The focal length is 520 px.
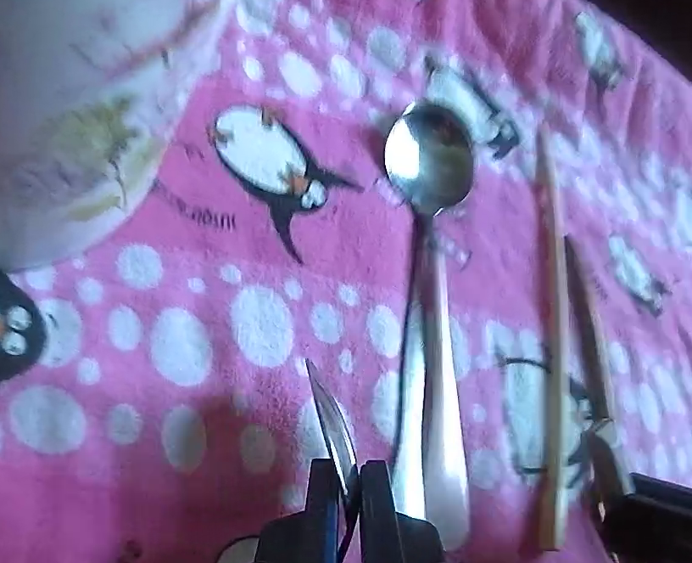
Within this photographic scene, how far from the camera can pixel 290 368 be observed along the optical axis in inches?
5.51

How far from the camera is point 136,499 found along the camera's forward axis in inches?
4.19

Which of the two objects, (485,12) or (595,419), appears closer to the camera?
(595,419)

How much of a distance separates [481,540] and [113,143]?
0.469 ft

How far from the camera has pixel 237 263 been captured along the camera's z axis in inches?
5.87

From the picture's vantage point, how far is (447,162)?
18.9 cm

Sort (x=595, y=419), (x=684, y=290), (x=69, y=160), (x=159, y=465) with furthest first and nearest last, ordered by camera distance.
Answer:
(x=684, y=290), (x=595, y=419), (x=159, y=465), (x=69, y=160)

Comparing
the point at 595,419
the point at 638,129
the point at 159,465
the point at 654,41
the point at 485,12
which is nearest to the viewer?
the point at 159,465

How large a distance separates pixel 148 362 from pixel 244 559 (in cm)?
5.4

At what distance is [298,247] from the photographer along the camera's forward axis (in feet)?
0.524

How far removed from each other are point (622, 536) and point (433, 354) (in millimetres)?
82

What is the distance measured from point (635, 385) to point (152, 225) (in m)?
0.200

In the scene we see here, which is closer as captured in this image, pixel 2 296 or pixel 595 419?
pixel 2 296

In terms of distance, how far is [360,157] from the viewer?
0.624 feet

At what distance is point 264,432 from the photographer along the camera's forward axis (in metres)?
0.128

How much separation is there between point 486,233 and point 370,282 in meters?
0.063

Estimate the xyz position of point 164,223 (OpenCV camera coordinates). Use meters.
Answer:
(-0.053, -0.018, 0.146)

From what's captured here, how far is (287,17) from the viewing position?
0.677ft

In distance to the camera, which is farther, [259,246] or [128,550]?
[259,246]

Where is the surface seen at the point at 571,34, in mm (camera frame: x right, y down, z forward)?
(125, -143, 253)

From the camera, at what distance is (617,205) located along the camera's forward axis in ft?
0.854

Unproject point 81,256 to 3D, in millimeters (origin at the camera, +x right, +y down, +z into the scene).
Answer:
(-72, -9, 131)

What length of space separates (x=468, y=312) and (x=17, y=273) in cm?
14.3
